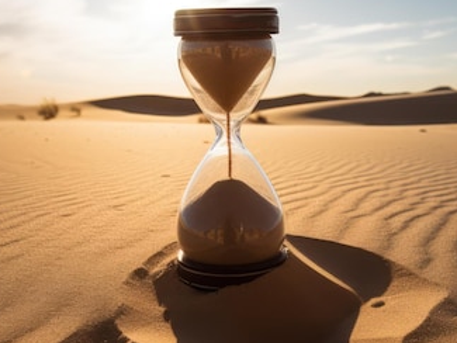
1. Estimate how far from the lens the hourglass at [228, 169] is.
Approximately 70.7cm.
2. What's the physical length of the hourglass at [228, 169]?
Approximately 24.5cm.
